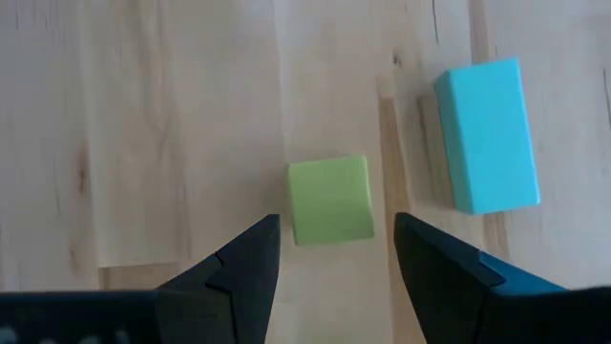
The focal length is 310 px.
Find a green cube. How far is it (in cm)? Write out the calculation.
Location: (331, 200)
Endpoints: (326, 159), (335, 242)
Apparent size = sqrt((335 - 326)^2 + (242 - 159)^2) = 83 px
Real size ≈ 3.1 cm
Distance = focal length * real size / apparent size = 310 * 3.1 / 83 = 11.6 cm
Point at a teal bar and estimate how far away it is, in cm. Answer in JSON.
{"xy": [487, 135], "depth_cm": 12.9}
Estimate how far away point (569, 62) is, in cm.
14.5
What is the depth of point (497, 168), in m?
0.129
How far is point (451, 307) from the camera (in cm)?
7.0
